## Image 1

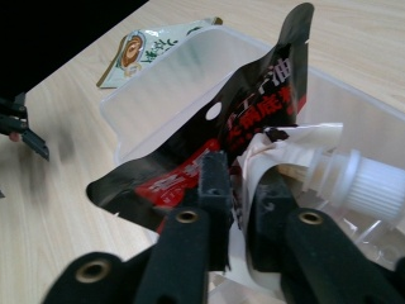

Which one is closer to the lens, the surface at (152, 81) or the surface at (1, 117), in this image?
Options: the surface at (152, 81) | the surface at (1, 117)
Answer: the surface at (152, 81)
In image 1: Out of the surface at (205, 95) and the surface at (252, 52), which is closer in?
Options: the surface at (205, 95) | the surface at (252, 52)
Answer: the surface at (252, 52)
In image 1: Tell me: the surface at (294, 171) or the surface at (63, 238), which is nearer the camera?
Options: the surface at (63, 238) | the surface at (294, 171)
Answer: the surface at (294, 171)
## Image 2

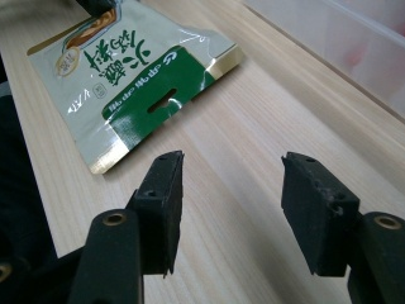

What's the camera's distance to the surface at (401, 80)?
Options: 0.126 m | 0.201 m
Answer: 0.126 m
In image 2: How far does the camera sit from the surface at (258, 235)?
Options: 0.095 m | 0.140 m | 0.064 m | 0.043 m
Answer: 0.140 m
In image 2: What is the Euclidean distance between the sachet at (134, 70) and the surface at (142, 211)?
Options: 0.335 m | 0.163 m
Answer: 0.163 m
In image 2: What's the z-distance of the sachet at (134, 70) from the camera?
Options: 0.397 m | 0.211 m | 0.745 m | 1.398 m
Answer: 0.211 m
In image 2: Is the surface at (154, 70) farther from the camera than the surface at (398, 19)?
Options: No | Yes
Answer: Yes
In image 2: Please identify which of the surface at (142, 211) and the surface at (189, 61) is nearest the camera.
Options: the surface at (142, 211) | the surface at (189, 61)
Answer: the surface at (142, 211)
